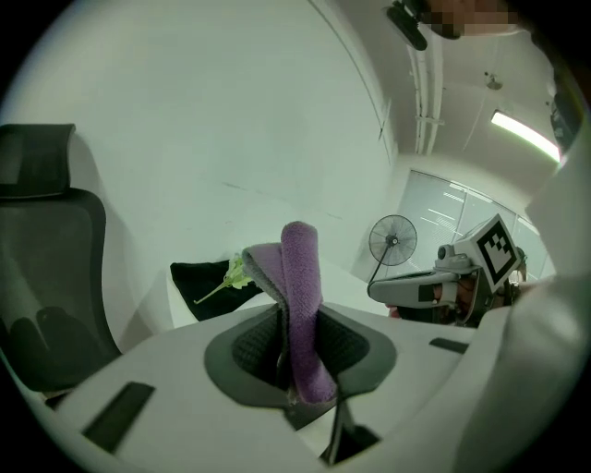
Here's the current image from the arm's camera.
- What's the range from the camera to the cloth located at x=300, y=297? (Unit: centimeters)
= 9.5
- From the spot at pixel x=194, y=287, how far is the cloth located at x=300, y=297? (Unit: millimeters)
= 406
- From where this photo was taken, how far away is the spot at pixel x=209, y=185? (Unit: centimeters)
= 38.6
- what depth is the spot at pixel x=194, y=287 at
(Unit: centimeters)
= 34.6
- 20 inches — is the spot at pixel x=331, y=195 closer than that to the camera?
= No
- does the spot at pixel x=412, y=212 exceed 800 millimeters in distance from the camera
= Yes
